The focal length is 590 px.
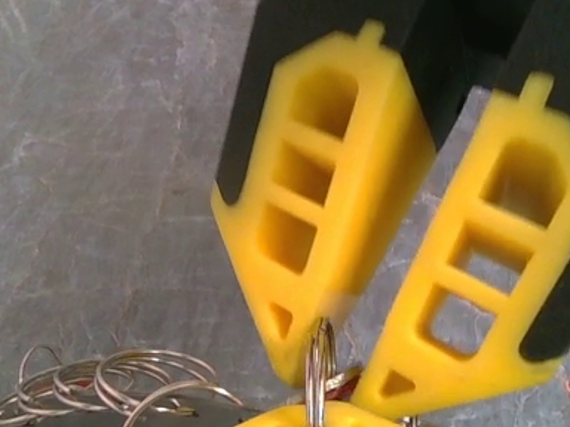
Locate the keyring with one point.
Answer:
[315,374]

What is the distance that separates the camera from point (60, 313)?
276mm

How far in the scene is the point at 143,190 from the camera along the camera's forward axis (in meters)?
0.328

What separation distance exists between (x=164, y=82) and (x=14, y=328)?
0.630 feet

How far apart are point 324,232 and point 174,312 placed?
19.5 centimetres

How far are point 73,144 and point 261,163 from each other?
0.282 metres

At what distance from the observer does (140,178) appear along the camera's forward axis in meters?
0.334

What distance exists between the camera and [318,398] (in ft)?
0.281

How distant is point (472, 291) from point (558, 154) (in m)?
0.023

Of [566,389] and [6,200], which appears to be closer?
[566,389]

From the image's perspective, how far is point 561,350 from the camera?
0.268 feet

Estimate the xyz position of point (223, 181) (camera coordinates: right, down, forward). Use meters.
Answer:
(-0.011, -0.006, 0.104)

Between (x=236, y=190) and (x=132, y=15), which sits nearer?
(x=236, y=190)

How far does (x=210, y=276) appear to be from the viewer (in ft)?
0.954

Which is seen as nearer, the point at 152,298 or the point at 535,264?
the point at 535,264

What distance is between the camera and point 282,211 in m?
0.104

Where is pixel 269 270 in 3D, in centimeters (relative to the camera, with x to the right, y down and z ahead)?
(-0.3, 1.0, 10.2)

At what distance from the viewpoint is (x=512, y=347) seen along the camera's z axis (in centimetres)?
8.5
